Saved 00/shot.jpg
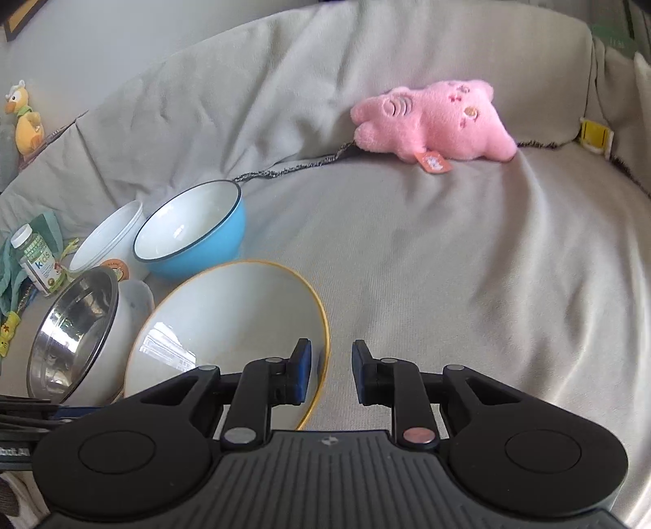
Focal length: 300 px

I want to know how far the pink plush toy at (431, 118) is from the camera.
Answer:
Roughly 36.7 cm
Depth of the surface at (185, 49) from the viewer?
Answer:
Roughly 37.6 cm
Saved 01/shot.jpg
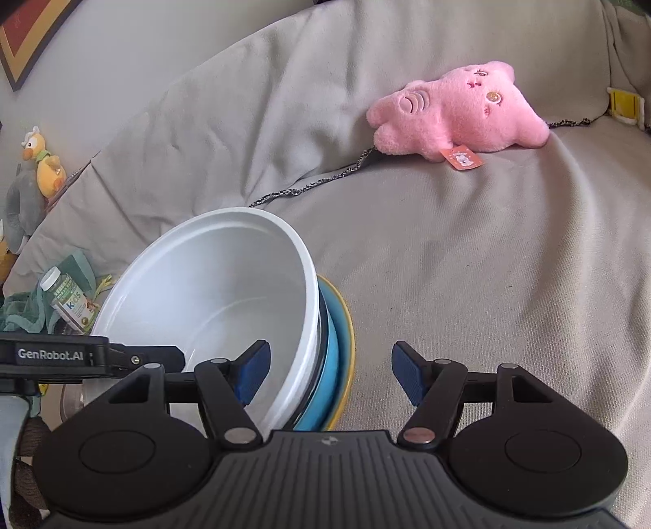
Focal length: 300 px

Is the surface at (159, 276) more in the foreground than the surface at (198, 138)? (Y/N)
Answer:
Y
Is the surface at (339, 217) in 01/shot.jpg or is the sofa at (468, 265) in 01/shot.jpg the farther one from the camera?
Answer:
The surface at (339, 217) in 01/shot.jpg
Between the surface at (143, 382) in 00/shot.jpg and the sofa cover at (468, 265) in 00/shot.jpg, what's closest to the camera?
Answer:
The surface at (143, 382) in 00/shot.jpg
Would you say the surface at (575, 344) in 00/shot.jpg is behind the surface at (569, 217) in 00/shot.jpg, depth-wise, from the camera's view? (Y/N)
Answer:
N
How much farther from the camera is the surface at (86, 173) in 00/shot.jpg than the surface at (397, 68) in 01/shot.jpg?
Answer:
12.5 cm
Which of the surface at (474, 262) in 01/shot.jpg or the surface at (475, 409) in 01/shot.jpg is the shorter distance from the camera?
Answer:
The surface at (475, 409) in 01/shot.jpg
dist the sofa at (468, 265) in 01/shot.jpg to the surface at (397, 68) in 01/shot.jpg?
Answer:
Roughly 33.7 cm
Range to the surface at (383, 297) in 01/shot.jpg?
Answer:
Roughly 24.2 cm
